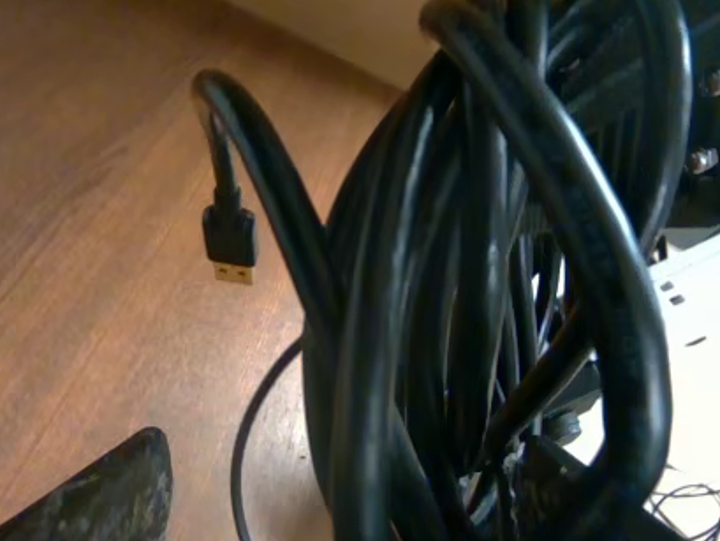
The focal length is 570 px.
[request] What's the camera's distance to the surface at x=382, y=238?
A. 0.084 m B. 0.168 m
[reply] A
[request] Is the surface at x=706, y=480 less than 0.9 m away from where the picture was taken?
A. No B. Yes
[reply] A
